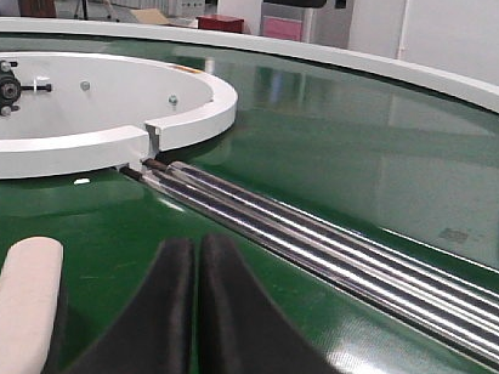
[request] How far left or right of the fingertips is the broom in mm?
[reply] Just about 94 millimetres to the left.
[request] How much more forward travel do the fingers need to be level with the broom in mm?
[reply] 166 millimetres or so.
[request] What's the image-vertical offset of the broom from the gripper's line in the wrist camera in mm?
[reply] Jog 146 millimetres down.
